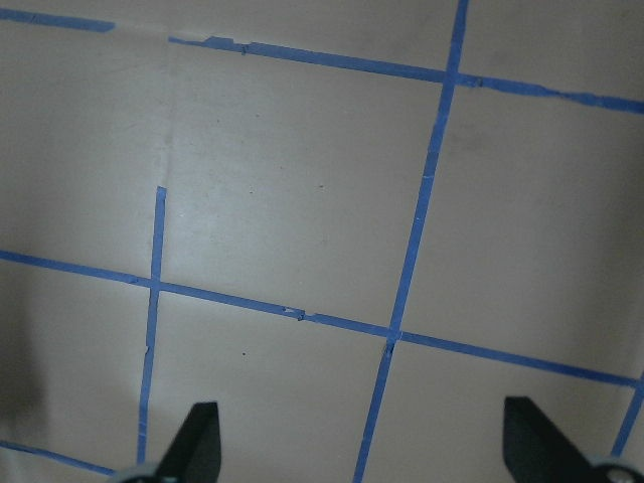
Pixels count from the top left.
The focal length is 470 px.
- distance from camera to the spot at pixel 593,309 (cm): 42.7
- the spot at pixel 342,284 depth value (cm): 45.2
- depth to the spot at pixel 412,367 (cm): 46.4
